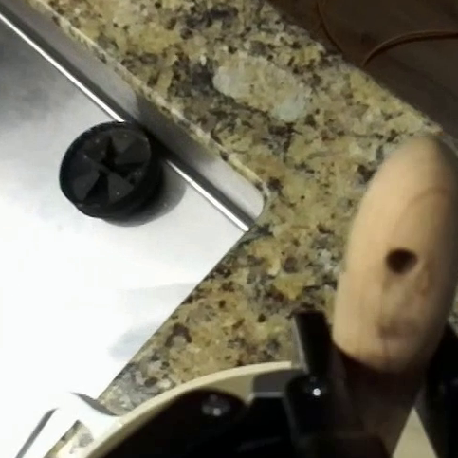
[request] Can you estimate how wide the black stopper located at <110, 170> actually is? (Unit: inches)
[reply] 3.4 in
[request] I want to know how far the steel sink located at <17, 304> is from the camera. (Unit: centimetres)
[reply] 59.3 cm
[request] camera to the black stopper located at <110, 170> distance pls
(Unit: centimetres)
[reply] 56.7 cm
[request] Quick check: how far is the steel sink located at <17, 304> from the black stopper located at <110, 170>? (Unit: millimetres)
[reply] 141 mm
